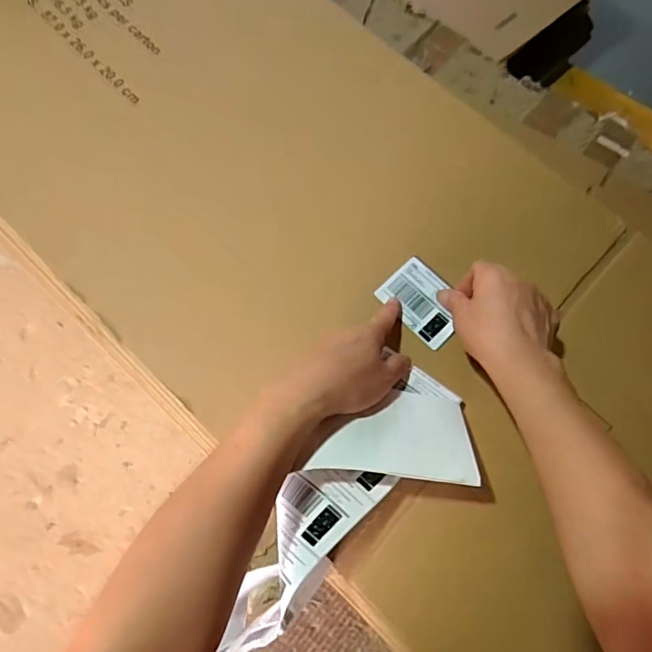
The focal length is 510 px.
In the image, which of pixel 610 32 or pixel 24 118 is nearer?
pixel 24 118

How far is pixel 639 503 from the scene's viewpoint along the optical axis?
12.17 inches

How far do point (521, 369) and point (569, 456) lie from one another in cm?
6.9

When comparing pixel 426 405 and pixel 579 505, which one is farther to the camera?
pixel 426 405

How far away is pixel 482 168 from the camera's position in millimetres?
589

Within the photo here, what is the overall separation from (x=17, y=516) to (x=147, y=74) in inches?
20.20

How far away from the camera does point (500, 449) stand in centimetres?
44.3

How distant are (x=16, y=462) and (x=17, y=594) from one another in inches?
5.47

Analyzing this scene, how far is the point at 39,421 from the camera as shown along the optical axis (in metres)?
0.597

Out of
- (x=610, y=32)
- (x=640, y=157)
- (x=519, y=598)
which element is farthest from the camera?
(x=610, y=32)

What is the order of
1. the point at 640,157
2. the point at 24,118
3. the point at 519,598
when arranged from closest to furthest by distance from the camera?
the point at 519,598
the point at 24,118
the point at 640,157

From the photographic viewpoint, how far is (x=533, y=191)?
0.576 meters

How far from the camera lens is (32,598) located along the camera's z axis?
550 mm

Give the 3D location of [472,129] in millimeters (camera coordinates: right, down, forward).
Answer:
(165, -221, 576)

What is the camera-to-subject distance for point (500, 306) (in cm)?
40.7

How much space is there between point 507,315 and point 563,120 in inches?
19.07

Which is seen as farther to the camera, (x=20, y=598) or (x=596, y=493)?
(x=20, y=598)

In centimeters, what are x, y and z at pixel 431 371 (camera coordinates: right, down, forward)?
(9.7, 4.2, 47.2)

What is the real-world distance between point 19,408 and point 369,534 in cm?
44.2

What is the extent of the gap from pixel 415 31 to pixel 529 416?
678 millimetres

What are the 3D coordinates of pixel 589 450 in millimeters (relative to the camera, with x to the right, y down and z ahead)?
(172, 81, 333)

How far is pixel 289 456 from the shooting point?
0.344 meters

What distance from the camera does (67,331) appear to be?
644 mm
